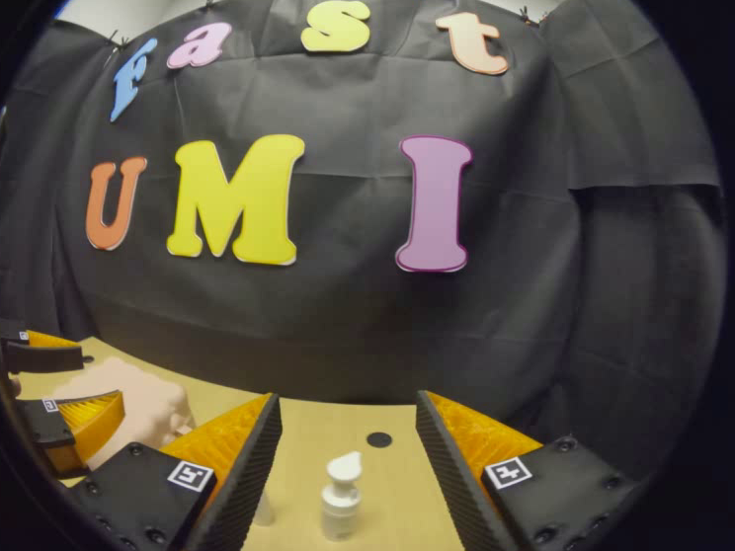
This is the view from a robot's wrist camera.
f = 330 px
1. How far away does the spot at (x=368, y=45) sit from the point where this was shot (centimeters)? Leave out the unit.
65.0
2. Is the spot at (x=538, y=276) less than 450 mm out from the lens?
no
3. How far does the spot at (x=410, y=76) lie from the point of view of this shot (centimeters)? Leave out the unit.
66.2
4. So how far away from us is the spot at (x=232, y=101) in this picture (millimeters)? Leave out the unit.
672
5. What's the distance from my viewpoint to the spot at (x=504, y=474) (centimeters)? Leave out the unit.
6.5
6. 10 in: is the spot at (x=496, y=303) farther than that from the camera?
yes
